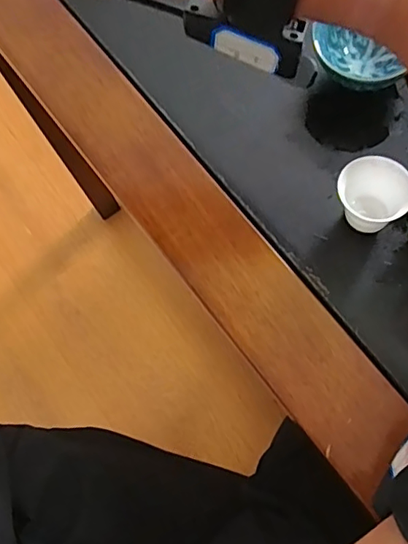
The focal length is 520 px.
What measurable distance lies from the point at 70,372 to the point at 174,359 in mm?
221

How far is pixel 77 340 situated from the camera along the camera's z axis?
1.15 metres

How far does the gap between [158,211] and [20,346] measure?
2.857 feet

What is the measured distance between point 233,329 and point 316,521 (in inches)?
5.77

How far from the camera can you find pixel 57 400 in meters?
1.10

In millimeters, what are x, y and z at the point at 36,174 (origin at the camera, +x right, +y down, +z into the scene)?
(-390, -223, 1313)

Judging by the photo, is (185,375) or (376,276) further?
(185,375)

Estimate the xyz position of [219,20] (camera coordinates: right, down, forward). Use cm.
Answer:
(1.0, -14.1, 31.3)

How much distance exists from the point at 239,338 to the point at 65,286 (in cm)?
89.7

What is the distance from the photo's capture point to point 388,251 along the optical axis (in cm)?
37.1

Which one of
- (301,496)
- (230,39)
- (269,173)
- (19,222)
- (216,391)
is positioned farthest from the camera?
(19,222)

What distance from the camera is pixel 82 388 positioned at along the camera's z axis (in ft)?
3.61

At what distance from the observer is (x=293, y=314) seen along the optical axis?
355mm

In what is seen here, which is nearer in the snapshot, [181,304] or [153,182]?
[153,182]

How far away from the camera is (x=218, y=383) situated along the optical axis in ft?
3.53

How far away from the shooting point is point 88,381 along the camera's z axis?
110.6cm

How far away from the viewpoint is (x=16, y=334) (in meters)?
1.18

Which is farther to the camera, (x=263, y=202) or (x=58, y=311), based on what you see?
(x=58, y=311)

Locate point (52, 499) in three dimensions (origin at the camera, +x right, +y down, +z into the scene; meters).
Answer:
(-0.121, 0.183, 0.409)

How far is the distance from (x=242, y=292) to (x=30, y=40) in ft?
0.94

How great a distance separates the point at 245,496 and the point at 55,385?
792 mm

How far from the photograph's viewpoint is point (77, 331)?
1.15m

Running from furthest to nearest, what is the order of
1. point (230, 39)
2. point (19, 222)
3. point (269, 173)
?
point (19, 222), point (269, 173), point (230, 39)
